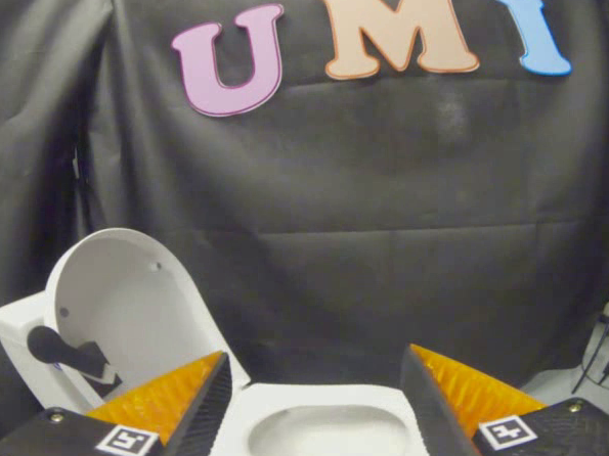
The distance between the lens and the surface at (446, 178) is 68.0 centimeters.
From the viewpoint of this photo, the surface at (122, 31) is 76.0 centimeters away.
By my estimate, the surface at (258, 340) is 85.0 centimeters from the camera.
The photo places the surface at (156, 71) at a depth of 79.5 centimeters.
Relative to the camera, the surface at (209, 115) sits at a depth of 78.8 centimeters.
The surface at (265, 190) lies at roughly 77.8 centimeters from the camera.
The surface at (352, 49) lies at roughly 66.4 centimeters from the camera.
